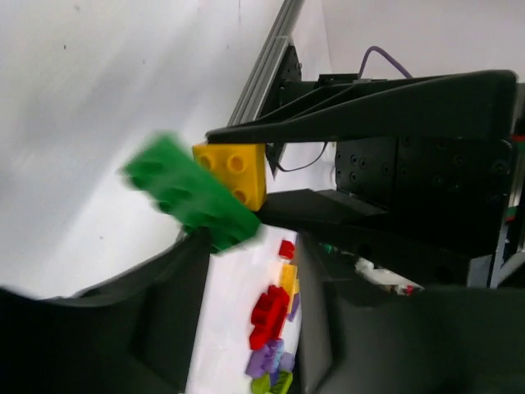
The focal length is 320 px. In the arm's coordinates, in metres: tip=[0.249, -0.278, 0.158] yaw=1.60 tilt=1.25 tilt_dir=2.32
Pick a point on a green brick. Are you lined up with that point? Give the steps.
Green brick: at (189, 193)
Where the gripper would land if lowered vertically: (249, 235)
Gap right in the picture ≈ -0.012 m
Gap up in the picture ≈ 0.020 m
Picture right, in the arm's axes = (cos(yaw), sin(yaw)) = (cos(1.60), sin(1.60)) = (-0.029, 1.000)
Picture up, in the arm's axes = (-sin(yaw), cos(yaw)) = (-1.000, -0.029)
Move = gap right × picture right + gap up × picture up = -0.012 × (-0.029, 1.000) + 0.020 × (-1.000, -0.029) = (-0.020, -0.013) m
Target = tip + move = (0.249, -0.278) + (-0.020, -0.013) = (0.229, -0.291) m
Distance to move = √((-0.020)² + (-0.013)²) = 0.024 m
Lined up (within 0.02 m)? 0.024 ≥ 0.02, so no
